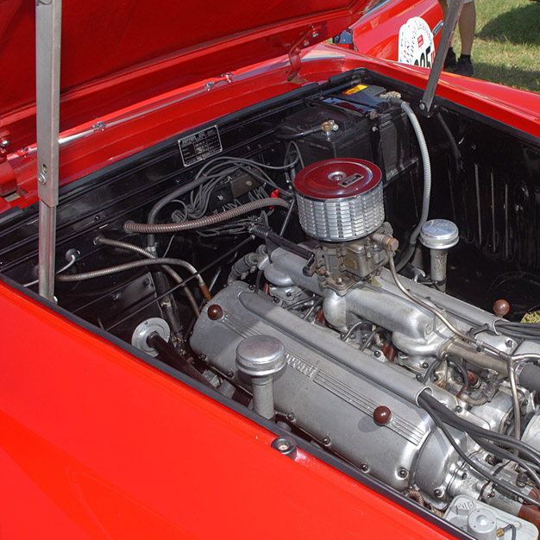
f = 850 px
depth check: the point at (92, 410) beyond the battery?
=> no
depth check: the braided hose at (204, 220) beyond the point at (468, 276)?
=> no
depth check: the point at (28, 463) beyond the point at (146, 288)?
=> no
